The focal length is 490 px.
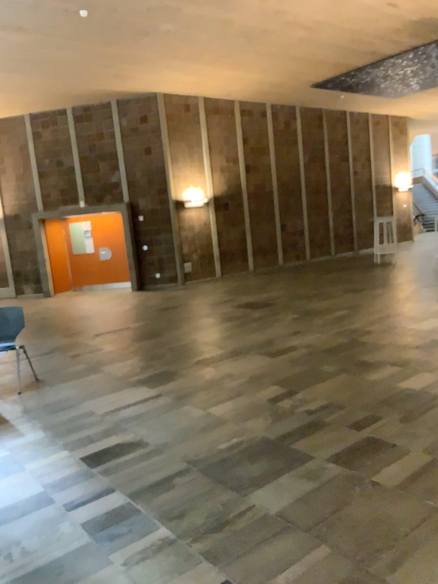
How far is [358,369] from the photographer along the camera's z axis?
14.8ft

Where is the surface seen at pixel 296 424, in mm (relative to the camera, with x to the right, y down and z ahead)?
(546, 955, 3484)

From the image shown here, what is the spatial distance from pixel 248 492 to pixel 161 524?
50 cm

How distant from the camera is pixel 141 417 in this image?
3865 millimetres

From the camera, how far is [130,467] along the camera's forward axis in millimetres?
3066

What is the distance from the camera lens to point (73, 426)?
3.81m

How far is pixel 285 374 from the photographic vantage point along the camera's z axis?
4594 millimetres

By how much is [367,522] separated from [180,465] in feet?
3.89

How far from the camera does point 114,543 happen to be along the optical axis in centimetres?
235

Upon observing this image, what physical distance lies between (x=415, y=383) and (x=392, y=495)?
168cm

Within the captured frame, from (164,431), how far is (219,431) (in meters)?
0.41

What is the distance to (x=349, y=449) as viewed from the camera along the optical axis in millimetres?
3039

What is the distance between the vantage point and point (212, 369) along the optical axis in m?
4.92

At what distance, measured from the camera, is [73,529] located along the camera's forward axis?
8.15 feet

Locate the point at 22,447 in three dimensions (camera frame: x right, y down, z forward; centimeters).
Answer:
(-142, 113, 354)

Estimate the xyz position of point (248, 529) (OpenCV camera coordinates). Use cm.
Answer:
(14, 115, 236)
